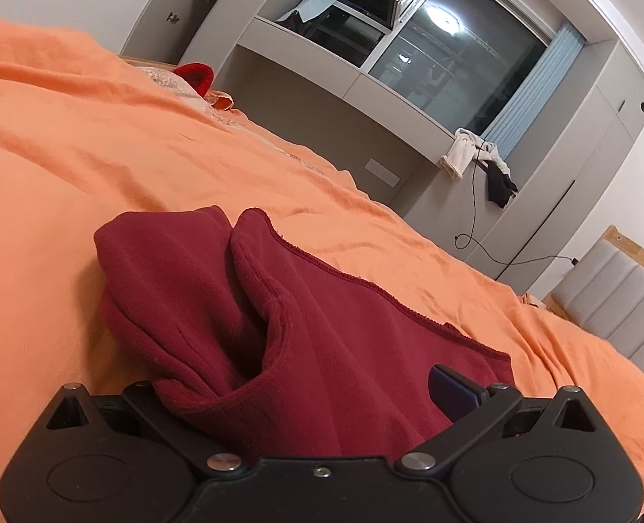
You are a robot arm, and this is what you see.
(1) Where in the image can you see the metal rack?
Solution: not in frame
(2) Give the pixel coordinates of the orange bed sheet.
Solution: (75, 159)
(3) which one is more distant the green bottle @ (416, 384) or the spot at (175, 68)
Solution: no green bottle visible
